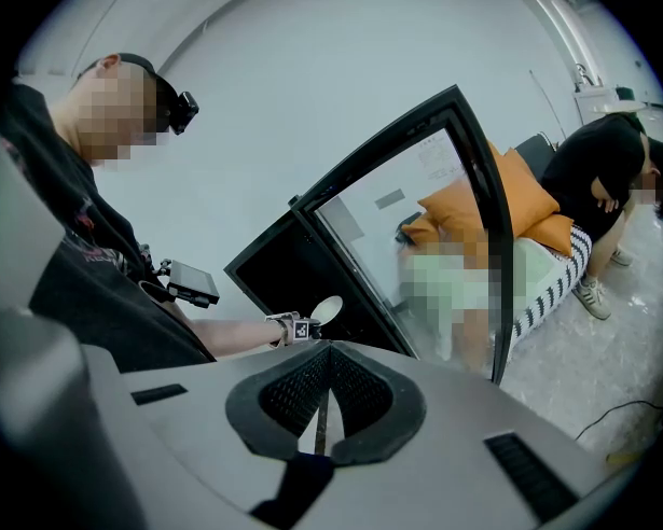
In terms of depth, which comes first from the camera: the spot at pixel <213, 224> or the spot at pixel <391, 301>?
the spot at pixel <391, 301>
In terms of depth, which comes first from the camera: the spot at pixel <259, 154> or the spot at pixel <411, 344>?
the spot at pixel <411, 344>
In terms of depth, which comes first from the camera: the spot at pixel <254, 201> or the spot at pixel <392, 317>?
the spot at pixel <392, 317>
